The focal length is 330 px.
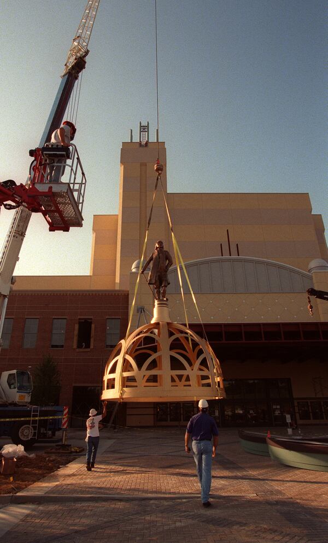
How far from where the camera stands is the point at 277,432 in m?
19.4

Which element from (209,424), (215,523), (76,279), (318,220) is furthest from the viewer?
(318,220)

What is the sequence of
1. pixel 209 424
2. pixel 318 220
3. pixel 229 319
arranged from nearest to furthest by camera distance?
pixel 209 424, pixel 229 319, pixel 318 220

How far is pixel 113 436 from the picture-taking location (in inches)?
825

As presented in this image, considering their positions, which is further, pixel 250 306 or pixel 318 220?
pixel 318 220

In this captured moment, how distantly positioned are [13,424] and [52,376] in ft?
33.1

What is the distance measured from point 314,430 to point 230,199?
2908 centimetres

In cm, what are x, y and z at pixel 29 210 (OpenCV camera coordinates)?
(-576, -261, 1398)

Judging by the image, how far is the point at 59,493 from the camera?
718 cm

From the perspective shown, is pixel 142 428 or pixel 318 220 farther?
pixel 318 220

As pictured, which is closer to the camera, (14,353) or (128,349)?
(128,349)

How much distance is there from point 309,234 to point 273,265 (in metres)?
15.4

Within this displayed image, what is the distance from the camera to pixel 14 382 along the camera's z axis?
17656 mm

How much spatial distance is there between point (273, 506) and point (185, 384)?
8.97 feet

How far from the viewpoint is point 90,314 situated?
97.3 feet

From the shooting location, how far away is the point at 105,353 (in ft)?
92.7

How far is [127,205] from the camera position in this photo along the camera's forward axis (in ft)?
135

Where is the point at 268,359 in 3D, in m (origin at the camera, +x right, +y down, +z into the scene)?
(8.82, 7.43, 27.70)

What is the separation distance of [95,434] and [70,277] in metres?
32.5

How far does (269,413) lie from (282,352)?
5.83m

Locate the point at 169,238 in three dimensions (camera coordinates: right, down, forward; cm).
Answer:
(71, -405, 4069)

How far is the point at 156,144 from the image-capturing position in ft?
150

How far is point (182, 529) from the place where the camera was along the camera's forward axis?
498 centimetres
